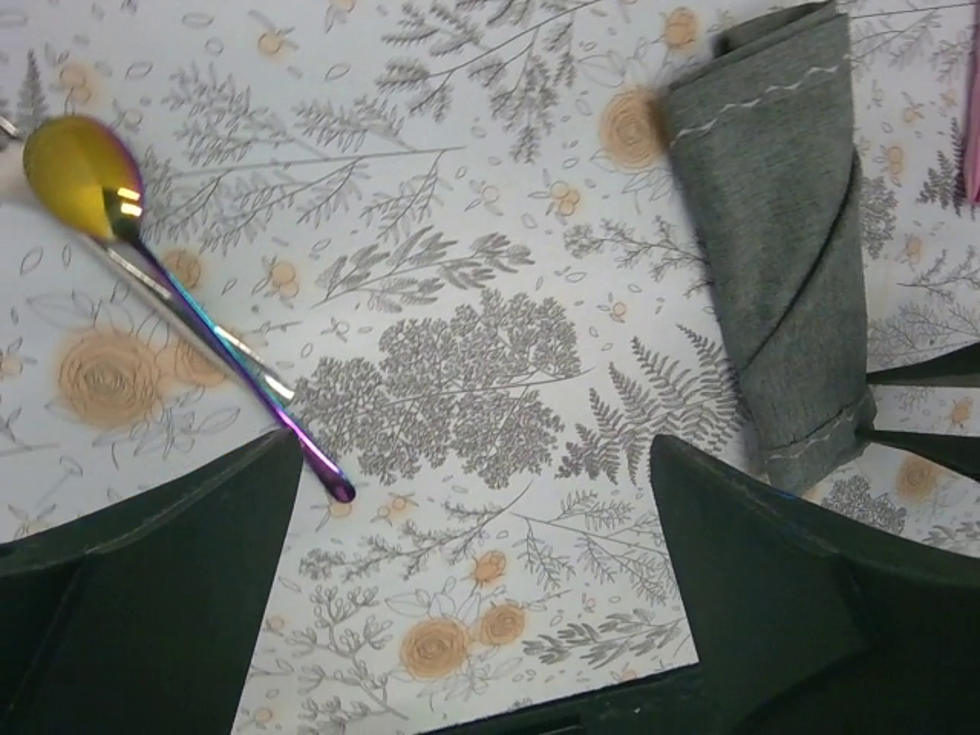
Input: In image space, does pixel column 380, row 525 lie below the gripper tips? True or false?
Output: True.
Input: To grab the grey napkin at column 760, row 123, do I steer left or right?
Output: Easy: right.
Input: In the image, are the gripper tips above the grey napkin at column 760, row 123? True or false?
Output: False.
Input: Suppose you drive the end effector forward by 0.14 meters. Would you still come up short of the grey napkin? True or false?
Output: True
